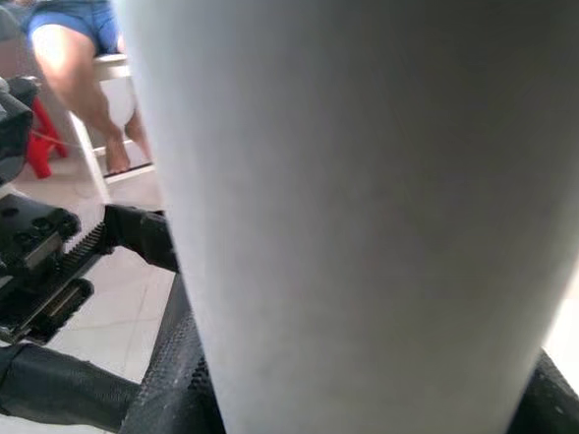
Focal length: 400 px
Kindly provide the distance between the surface at [575, 401] and the surface at [20, 204]. 7.5 in
Give me the range from the camera to the surface at [41, 303]. 6.7 in
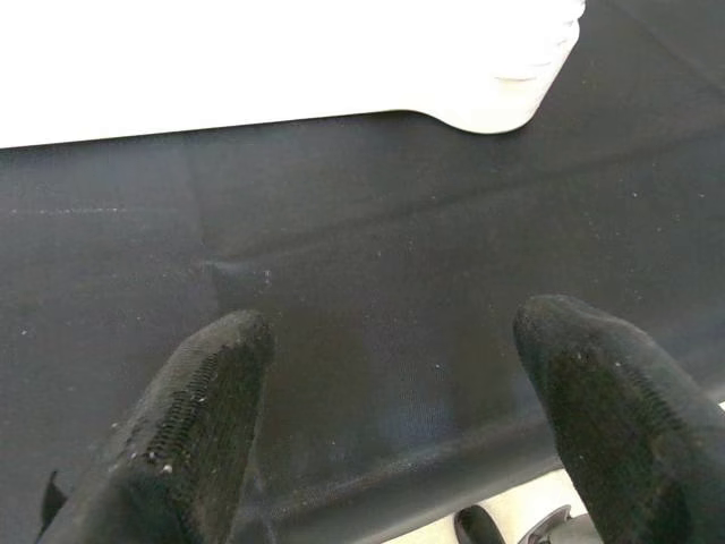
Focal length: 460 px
Kindly provide the distance between the surface at [153, 418] and the surface at [553, 239]. 6.9 in
Give me the range from the camera to the surface at [153, 418]. 2.4 in
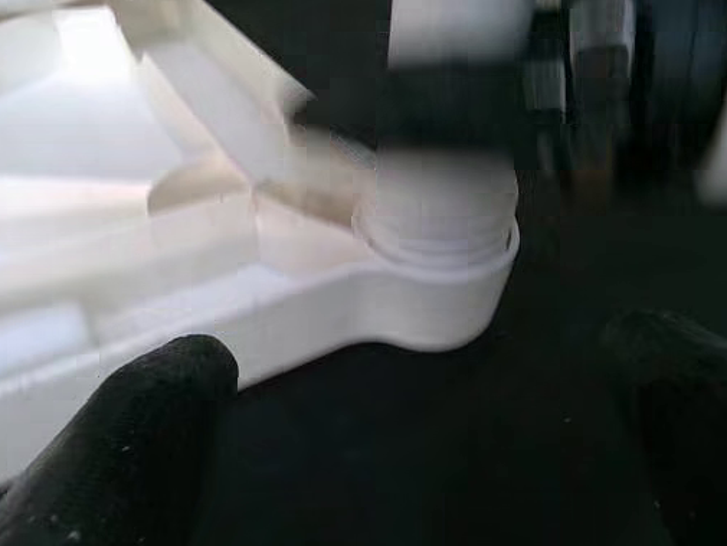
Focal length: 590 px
Kindly provide the distance between the surface at [205, 345] and the surface at [432, 500]. 4.2 in
Give me the range from the camera to the surface at [82, 200]. 7.6 in
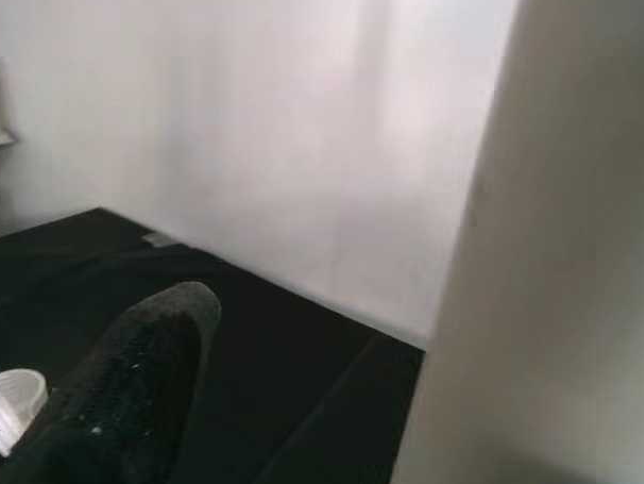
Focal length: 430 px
Kindly provide the distance between the surface at [74, 179] and the surface at [168, 422]. 33.8 in
Give me the range from the camera to the surface at [168, 422]. 2.8 in
